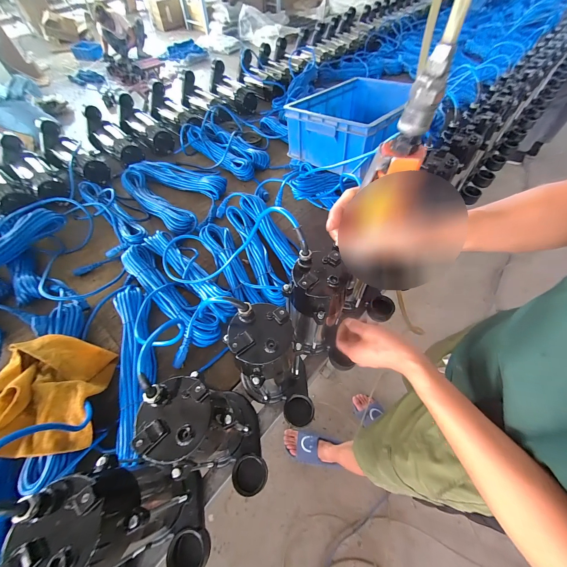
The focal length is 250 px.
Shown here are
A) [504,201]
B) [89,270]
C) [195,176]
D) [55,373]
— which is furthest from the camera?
[195,176]

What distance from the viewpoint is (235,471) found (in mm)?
399

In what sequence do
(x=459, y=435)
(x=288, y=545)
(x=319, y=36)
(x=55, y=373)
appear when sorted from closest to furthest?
(x=459, y=435), (x=55, y=373), (x=288, y=545), (x=319, y=36)

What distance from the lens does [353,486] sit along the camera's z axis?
104.5cm

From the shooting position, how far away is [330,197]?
738mm

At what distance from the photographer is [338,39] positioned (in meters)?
1.518

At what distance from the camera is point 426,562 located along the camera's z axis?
2.984 ft

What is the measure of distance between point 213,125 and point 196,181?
32.6 cm

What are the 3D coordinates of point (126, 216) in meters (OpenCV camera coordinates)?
(-0.466, -0.200, 0.744)

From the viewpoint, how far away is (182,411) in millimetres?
278

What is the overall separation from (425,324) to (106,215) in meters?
1.627

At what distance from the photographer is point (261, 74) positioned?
1235 mm

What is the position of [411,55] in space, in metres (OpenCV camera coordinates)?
(0.772, -1.380, 1.514)

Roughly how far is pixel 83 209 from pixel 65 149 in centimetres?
35.7

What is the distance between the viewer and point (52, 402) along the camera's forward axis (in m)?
0.441

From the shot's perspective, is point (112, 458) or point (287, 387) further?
point (287, 387)

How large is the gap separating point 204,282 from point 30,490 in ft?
1.407

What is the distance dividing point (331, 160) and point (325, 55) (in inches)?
44.18

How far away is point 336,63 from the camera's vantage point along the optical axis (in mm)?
1371

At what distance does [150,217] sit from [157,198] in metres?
0.063

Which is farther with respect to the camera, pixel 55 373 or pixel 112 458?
pixel 55 373

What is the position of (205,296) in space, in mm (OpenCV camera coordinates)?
(-177, 28, 563)

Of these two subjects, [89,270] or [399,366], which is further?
[89,270]
